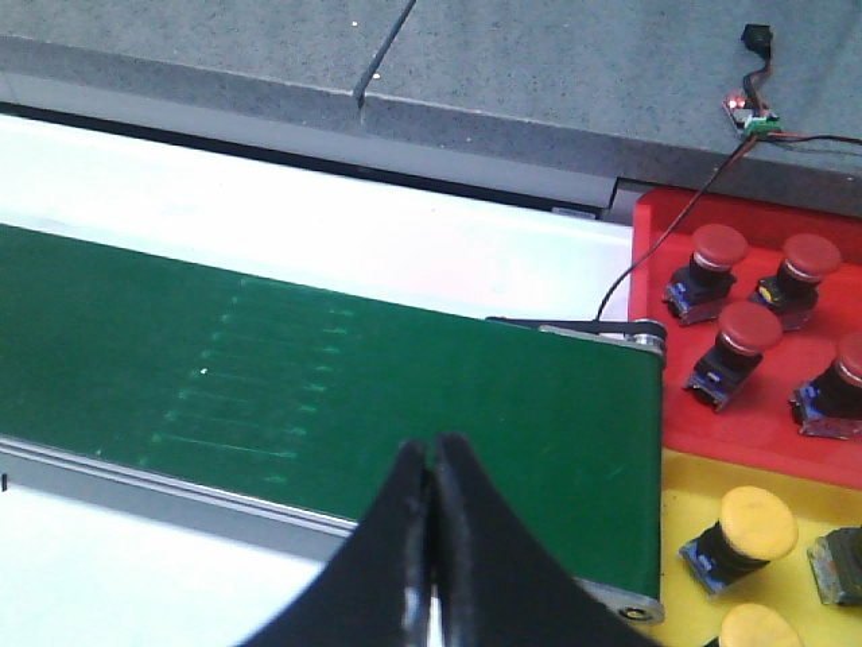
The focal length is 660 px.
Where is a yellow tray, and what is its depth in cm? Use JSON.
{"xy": [695, 481], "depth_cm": 42.4}
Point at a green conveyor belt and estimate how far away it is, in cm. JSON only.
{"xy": [237, 383], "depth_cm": 39.2}
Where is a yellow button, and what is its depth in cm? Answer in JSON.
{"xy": [758, 526], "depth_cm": 33.6}
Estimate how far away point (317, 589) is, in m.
0.071
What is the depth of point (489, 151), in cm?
55.7
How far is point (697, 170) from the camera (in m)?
0.522
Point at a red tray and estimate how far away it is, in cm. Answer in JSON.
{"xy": [756, 432], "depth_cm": 45.6}
